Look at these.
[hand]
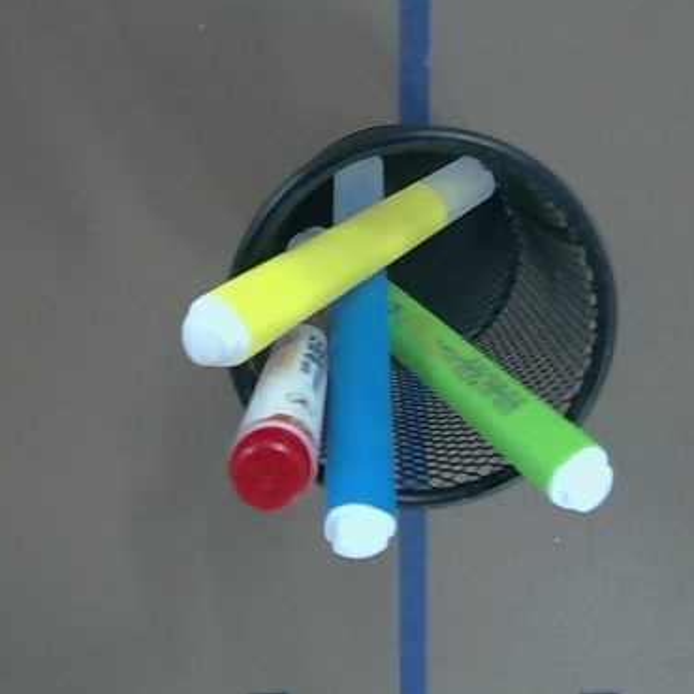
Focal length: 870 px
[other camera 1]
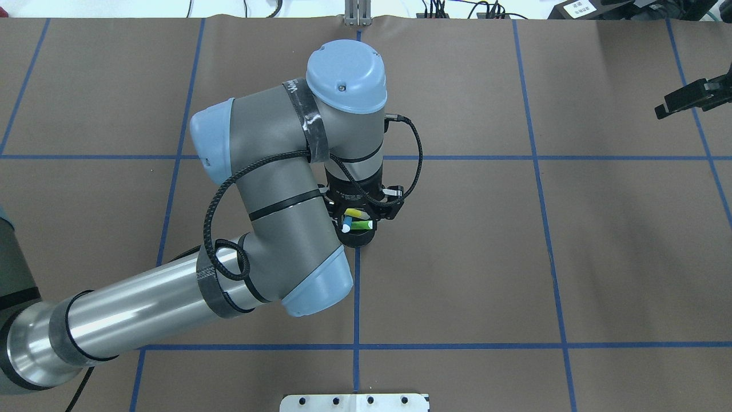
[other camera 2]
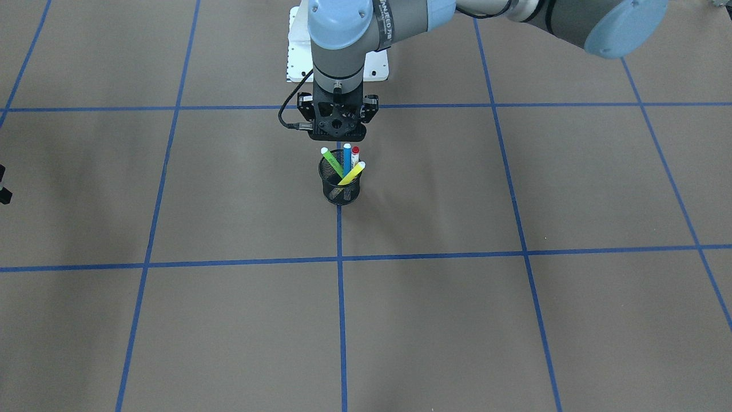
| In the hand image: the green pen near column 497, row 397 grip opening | 0.6in. |
